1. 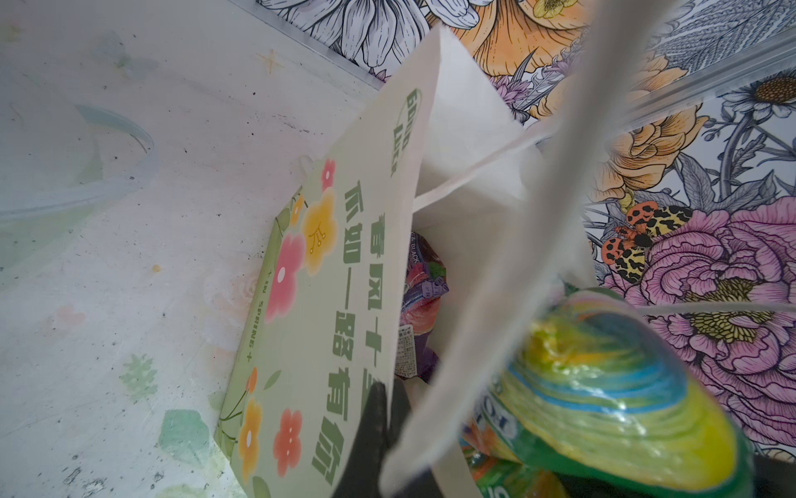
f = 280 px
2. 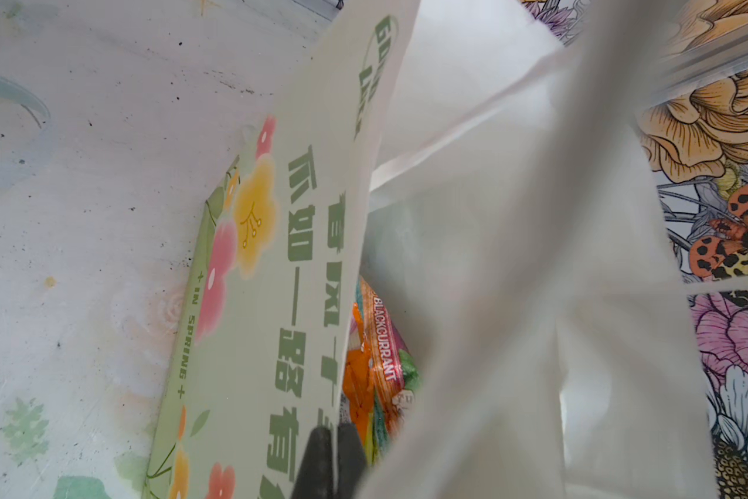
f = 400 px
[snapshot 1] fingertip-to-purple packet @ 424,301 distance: 14 centimeters.
